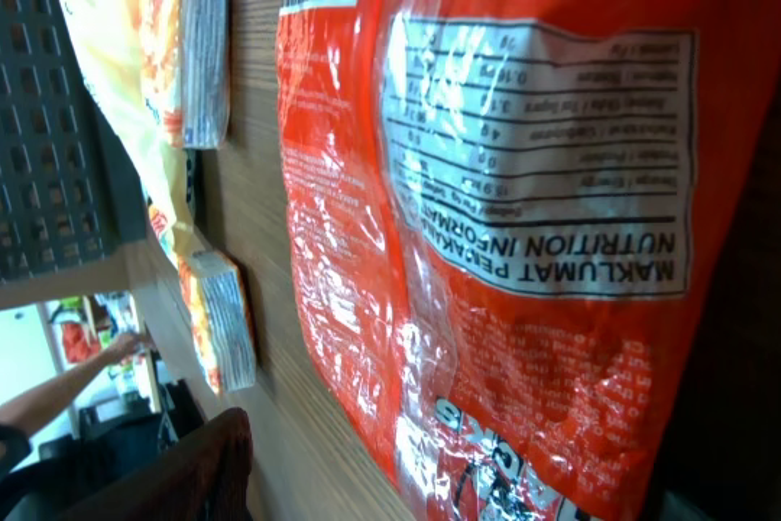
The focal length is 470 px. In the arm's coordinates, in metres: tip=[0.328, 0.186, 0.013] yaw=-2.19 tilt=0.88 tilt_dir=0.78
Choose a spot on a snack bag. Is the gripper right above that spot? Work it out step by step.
Snack bag: pixel (519, 135)
Spot straight below the gripper: (416, 431)
Error right in the picture ≈ 0.026 m
Error up in the picture ≈ 0.059 m
Picture right, in the arm's axes = (cos(yaw), sin(yaw)) = (cos(-2.19), sin(-2.19)) = (-0.580, -0.814)
Picture up, in the arm's axes = (-sin(yaw), cos(yaw)) = (0.814, -0.580)
Move = error right × picture right + error up × picture up = 0.026 × (-0.580, -0.814) + 0.059 × (0.814, -0.580) = (0.033, -0.055) m
Goal = tip + move = (0.328, 0.186) + (0.033, -0.055) = (0.361, 0.131) m
Length of the move = √(0.033² + (-0.055)²) = 0.064 m
Lined up (within 0.02 m)? 0.064 ≥ 0.02, so no
